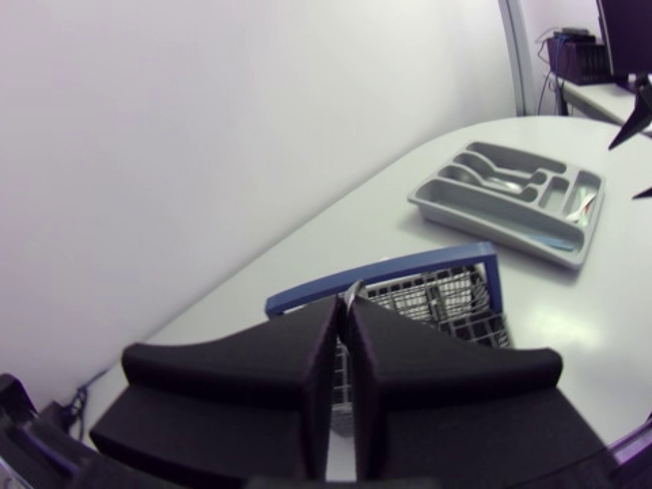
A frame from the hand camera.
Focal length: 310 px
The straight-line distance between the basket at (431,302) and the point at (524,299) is 7.6 inches.
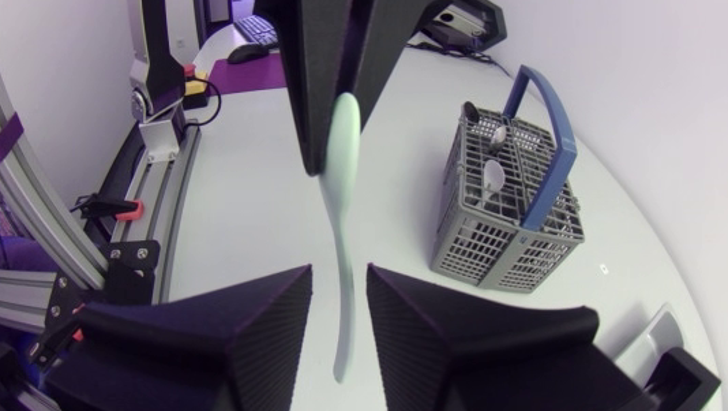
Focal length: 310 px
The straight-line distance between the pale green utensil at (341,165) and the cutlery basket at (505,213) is 9.7 inches.
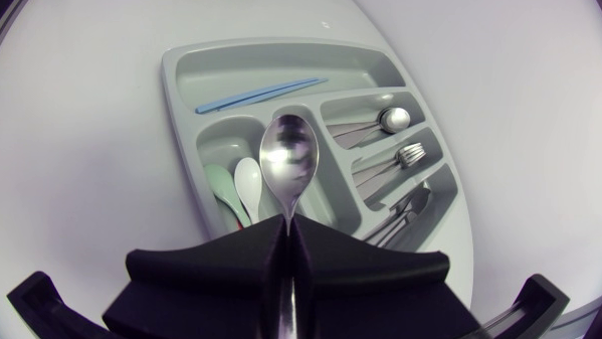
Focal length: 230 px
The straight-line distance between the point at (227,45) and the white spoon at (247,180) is 5.2 inches.
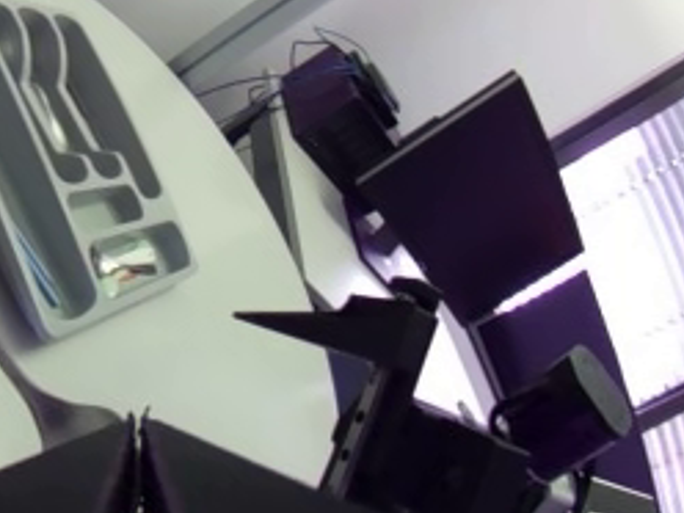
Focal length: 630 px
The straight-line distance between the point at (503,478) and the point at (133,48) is 35.3 inches.
